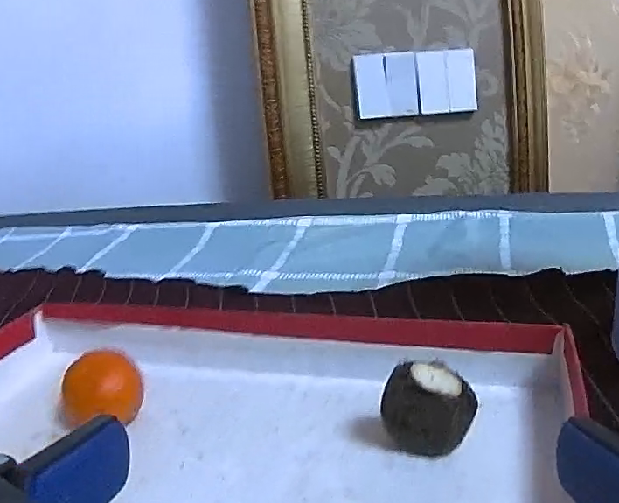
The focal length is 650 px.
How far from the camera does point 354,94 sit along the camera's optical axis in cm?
89.0

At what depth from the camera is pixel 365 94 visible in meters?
0.883

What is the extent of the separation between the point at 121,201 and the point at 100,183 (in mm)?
45

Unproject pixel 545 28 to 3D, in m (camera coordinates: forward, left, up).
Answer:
(0.922, -0.360, 0.347)

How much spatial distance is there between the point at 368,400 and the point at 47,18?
2.833 ft

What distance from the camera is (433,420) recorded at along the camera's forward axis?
25.8cm

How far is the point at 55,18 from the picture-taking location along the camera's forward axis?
3.014 feet

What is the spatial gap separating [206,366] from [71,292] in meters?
0.194

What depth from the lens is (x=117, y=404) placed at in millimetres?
305

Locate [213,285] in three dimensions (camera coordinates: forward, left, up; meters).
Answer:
(0.472, 0.070, -0.025)

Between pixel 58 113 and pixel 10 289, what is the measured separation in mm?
530

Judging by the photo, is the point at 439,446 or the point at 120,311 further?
the point at 120,311

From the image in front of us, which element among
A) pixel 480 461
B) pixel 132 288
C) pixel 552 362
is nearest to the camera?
pixel 480 461

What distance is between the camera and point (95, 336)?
1.249 feet

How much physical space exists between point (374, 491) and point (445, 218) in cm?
34.9

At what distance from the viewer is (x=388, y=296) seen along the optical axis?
1.387 ft

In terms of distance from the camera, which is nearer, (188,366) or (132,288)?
(188,366)

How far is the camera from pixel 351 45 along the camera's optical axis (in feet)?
2.854

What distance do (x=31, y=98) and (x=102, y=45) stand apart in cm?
14.3

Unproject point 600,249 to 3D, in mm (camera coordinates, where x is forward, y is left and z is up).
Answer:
(479, -229, 2)

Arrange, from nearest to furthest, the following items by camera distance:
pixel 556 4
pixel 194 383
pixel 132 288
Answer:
pixel 194 383 < pixel 132 288 < pixel 556 4

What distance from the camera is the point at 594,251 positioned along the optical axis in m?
0.477

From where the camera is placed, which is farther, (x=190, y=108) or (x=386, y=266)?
(x=190, y=108)
